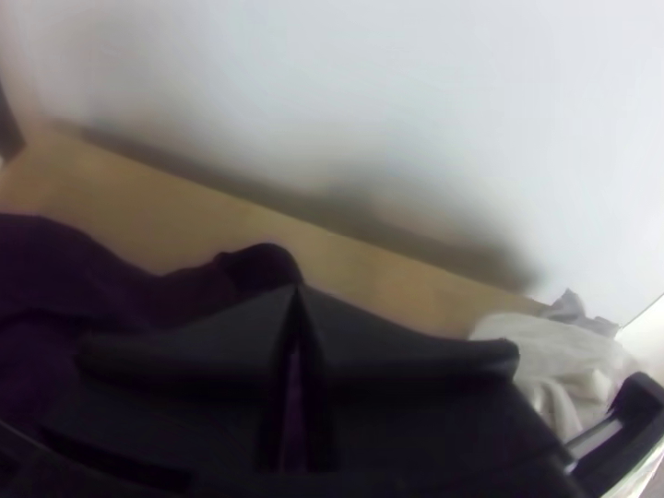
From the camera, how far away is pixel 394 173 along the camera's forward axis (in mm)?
475

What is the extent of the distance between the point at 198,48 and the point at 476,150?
449 mm

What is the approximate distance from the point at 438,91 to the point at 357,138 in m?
0.143

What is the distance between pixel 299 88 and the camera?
0.410m

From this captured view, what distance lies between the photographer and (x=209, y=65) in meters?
0.412

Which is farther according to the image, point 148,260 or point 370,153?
point 370,153

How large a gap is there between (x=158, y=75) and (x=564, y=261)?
0.832 m

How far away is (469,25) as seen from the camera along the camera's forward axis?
0.271 m

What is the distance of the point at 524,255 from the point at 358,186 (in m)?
0.334

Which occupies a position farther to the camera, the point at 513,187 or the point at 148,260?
the point at 513,187

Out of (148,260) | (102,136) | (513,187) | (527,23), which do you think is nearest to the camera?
(527,23)

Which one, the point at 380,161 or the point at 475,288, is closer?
the point at 475,288

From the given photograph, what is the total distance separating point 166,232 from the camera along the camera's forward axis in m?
0.392

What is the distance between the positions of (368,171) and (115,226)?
39.7cm

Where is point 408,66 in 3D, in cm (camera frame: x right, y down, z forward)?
(10.0, -22.2, 33.9)

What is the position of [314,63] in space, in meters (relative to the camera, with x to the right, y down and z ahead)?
(-0.020, -0.248, 0.372)

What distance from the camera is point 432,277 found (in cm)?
40.8

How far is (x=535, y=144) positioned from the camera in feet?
1.158

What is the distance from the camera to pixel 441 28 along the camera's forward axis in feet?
0.940

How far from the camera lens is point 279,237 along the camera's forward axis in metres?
0.415

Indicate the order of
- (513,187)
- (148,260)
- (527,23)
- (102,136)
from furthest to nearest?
(102,136) > (513,187) > (148,260) > (527,23)

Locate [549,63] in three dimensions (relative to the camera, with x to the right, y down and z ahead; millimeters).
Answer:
(271, -208, 264)

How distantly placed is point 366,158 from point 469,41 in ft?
0.774
